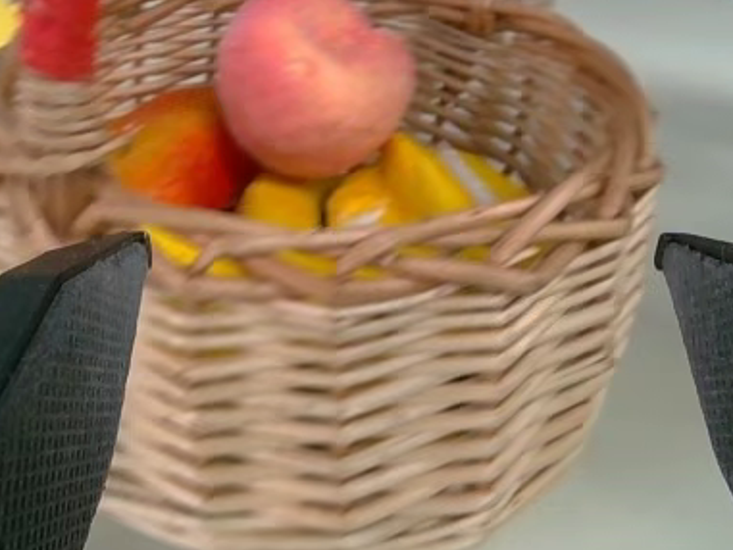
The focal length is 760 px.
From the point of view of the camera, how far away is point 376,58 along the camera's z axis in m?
0.248

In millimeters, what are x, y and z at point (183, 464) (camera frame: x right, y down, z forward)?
(-42, 43, 178)

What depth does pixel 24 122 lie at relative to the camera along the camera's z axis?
147mm

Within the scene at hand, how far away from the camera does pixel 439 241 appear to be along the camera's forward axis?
156 millimetres

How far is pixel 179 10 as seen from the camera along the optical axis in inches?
11.06

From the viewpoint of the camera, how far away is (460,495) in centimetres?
19.9

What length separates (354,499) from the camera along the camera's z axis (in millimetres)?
186

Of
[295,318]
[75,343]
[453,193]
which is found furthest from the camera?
[453,193]

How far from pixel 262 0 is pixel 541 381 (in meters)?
0.152

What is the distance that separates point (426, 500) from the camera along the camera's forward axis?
19.7 cm

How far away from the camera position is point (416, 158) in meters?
0.258

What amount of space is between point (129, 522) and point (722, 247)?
0.522ft

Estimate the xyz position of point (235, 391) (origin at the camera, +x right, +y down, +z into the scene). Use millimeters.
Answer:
(-28, 25, 163)

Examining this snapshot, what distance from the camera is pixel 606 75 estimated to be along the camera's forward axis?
0.234 m

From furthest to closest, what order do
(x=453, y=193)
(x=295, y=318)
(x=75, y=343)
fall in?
(x=453, y=193)
(x=295, y=318)
(x=75, y=343)

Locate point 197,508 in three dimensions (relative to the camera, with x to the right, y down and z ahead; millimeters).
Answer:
(-40, 55, 183)

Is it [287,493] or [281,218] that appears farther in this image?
[281,218]

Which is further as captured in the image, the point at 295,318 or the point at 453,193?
the point at 453,193

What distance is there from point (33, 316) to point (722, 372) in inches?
3.00

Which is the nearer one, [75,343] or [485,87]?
[75,343]

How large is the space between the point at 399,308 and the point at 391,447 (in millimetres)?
41

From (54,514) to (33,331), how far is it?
0.018m

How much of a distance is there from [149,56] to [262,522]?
17.8 cm
